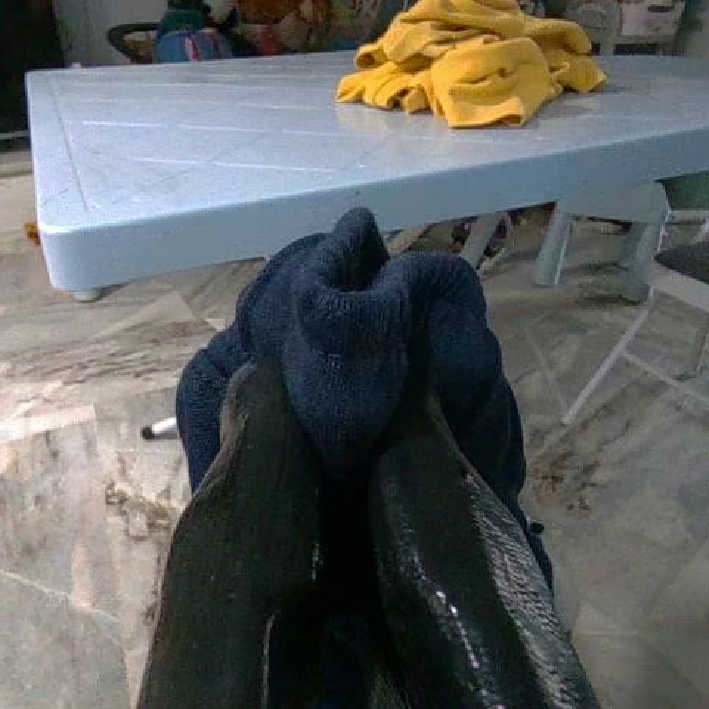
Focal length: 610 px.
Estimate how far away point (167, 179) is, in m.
0.444
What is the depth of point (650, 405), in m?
1.317
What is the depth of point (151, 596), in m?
0.946
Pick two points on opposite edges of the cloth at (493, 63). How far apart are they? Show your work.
True size: about 25.5 cm
Endpoints: (356, 63), (594, 63)
Size in the image = 594 - 356 = 238 px
